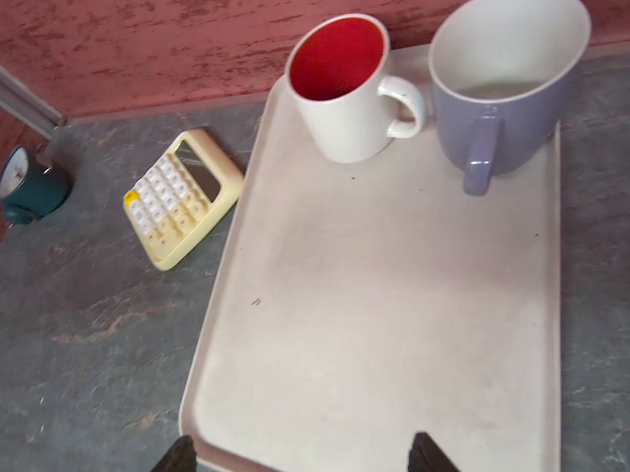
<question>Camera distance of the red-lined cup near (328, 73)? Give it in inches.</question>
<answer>I'd say 12.3 in.</answer>
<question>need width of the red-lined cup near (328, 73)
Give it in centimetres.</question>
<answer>My estimate is 6.9 cm.</answer>
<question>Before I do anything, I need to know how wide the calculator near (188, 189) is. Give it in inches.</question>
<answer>Approximately 5.1 in.</answer>
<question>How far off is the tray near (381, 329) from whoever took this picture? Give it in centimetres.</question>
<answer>It's about 27.0 cm away.</answer>
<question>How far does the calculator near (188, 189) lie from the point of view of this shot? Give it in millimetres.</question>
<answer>Somewhere near 379 mm.</answer>
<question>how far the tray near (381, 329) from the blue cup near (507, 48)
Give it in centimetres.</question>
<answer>It comes to 20.9 cm.</answer>
